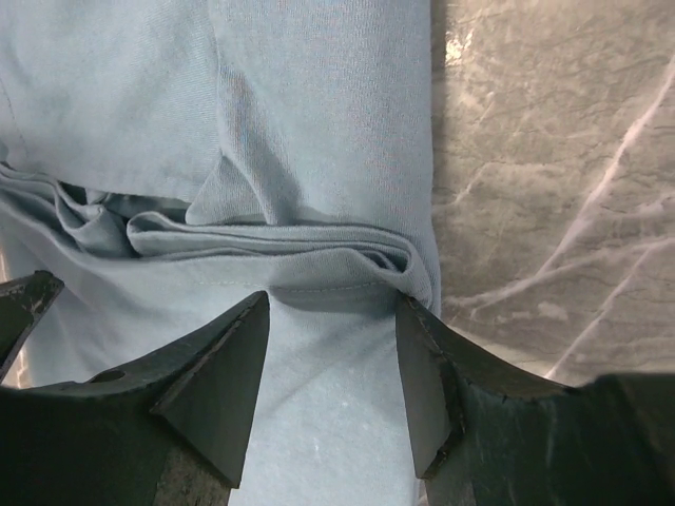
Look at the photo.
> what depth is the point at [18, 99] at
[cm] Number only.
18.9
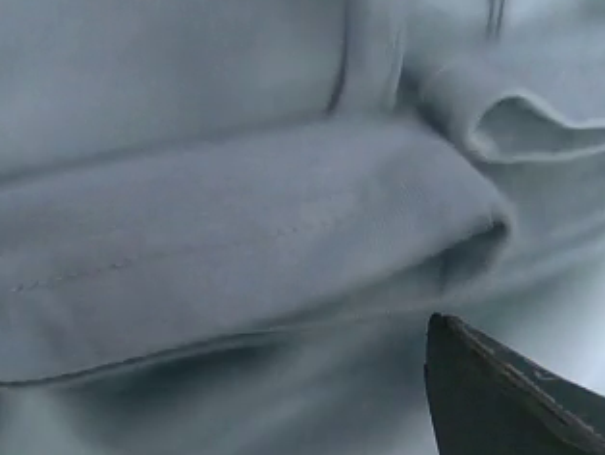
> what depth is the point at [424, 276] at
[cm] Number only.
16.5
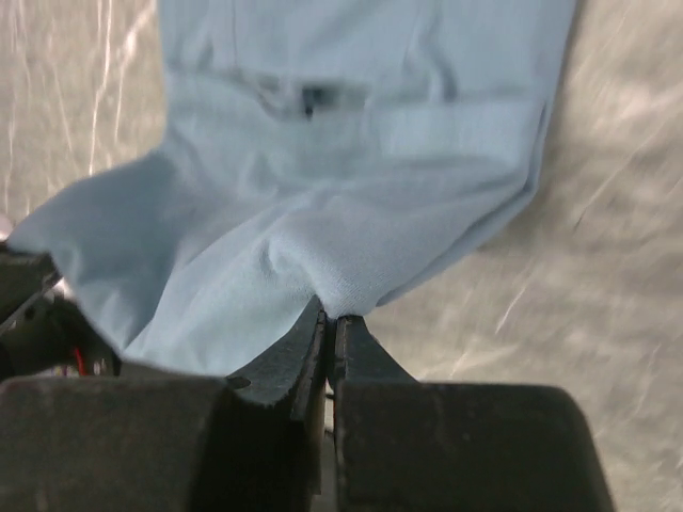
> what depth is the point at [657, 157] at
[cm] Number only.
18.0
